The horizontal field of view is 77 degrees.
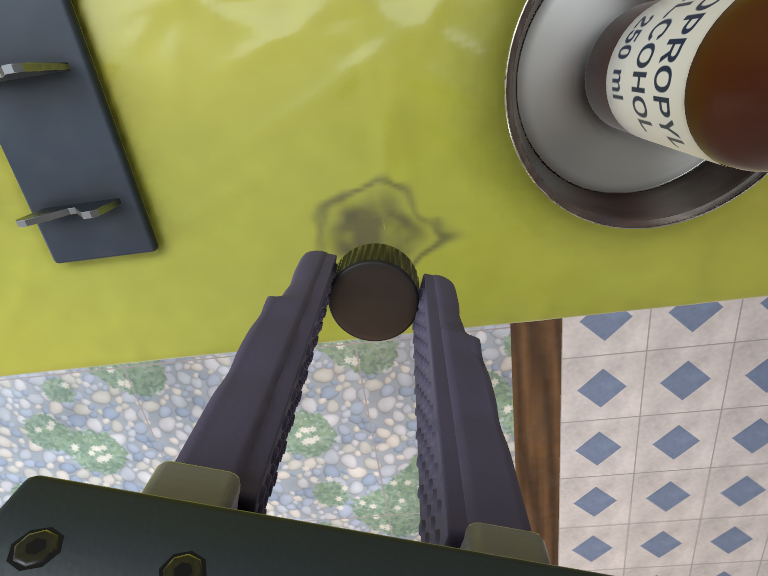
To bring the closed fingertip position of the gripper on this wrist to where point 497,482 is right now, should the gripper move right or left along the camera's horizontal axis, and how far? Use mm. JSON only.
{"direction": "right", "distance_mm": 23}

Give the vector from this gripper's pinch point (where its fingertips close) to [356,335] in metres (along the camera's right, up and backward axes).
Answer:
(-0.006, -0.017, 0.006)

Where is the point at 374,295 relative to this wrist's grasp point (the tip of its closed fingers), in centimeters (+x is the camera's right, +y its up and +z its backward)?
(0.0, -0.3, 1.3)

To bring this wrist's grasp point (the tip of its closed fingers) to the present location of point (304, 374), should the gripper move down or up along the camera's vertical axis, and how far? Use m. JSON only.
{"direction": "down", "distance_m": 0.022}

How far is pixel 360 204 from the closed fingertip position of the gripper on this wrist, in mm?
140

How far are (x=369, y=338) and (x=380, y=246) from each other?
0.102 feet

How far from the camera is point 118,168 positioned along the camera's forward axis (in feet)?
0.937

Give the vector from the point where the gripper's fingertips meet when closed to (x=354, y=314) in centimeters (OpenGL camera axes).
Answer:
(-0.7, -1.0, 0.9)

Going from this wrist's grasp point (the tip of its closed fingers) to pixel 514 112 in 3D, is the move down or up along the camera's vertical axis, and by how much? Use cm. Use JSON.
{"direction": "up", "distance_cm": 8.7}

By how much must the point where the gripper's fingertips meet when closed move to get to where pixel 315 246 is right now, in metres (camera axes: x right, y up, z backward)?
(-0.041, 0.026, -0.142)

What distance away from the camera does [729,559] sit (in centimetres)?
147.0

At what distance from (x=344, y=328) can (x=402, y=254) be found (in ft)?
0.104

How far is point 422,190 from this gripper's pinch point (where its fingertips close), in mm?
141

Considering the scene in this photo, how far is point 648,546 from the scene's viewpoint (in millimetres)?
1457

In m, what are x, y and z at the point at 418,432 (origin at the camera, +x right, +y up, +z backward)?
(0.008, -0.034, -0.113)

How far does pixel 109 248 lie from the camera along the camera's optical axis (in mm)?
308

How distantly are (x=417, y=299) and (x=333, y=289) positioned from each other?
1.07 inches

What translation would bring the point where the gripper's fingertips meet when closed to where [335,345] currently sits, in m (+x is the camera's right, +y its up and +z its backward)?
(-0.116, -0.142, -1.022)

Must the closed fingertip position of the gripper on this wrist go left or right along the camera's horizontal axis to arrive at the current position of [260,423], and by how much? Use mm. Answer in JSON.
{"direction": "left", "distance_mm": 19}

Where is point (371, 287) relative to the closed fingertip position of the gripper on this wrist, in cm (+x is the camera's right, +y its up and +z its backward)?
(-0.1, -0.1, 1.4)
